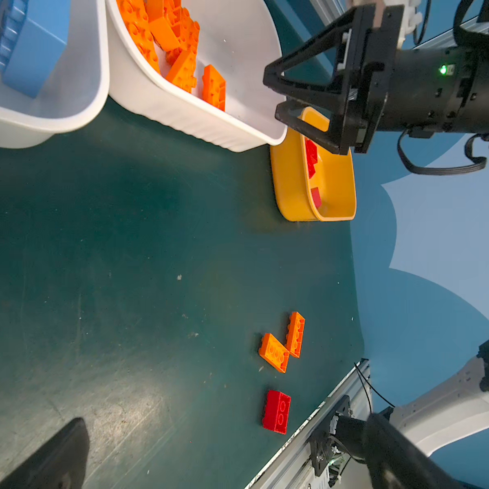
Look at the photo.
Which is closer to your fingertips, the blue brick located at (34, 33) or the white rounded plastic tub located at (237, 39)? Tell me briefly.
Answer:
The blue brick, it's closer.
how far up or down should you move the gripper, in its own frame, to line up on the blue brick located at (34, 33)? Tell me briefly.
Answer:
It's 124 mm up in the gripper's frame.
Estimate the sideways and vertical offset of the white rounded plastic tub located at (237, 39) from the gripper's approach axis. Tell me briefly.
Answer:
The gripper should go 15 mm right and 168 mm up.
